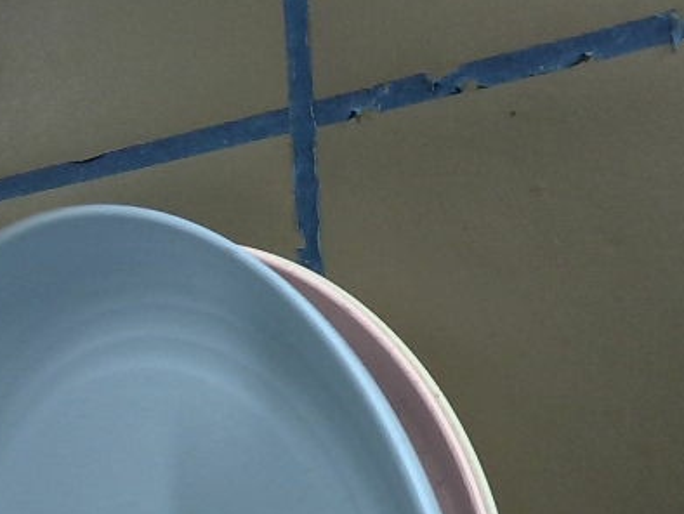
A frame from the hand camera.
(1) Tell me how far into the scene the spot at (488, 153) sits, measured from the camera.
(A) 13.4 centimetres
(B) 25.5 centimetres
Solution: B
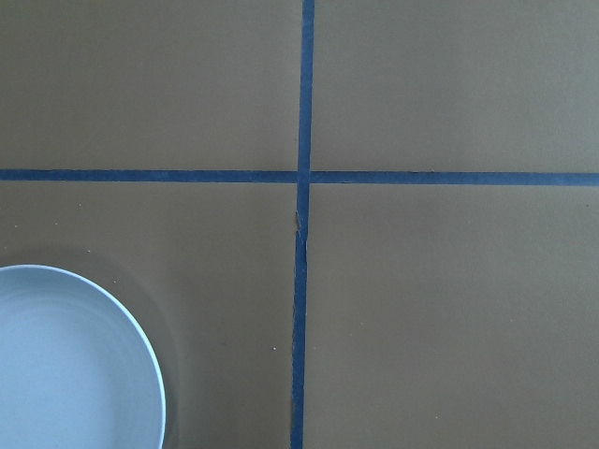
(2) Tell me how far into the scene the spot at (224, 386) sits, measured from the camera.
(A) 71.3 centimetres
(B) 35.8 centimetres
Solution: B
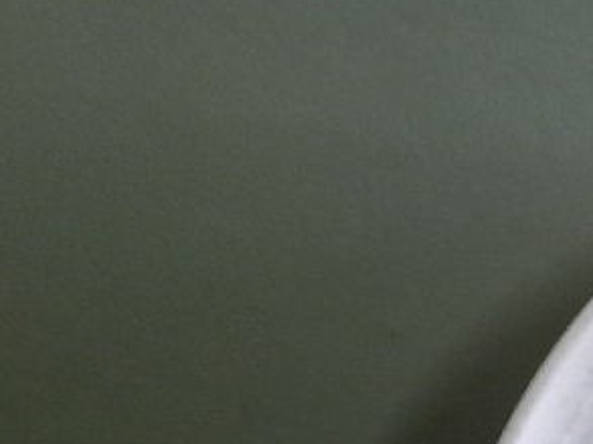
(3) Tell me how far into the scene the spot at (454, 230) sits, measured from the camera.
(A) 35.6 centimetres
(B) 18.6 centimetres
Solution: B
